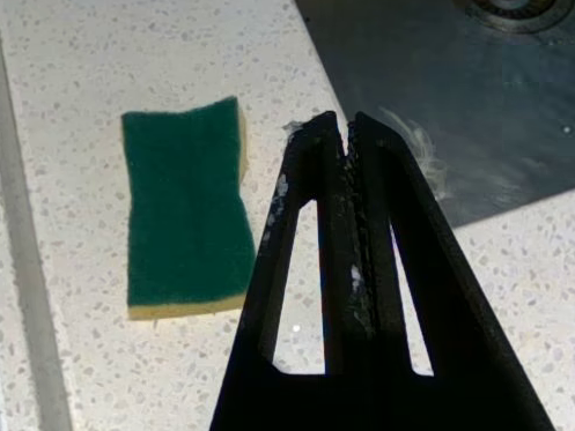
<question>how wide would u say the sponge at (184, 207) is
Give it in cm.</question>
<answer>5.3 cm</answer>
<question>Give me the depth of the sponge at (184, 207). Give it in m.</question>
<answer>0.339 m</answer>
